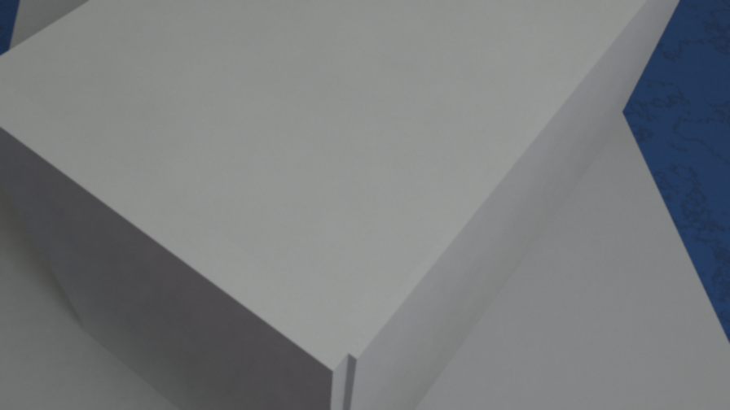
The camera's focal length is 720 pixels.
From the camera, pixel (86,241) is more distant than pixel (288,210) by 5.0 centimeters.
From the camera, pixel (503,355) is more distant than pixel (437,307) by 17.5 centimeters.
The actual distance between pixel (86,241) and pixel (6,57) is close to 8.6 centimeters.
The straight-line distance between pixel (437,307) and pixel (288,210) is 9.3 centimeters.
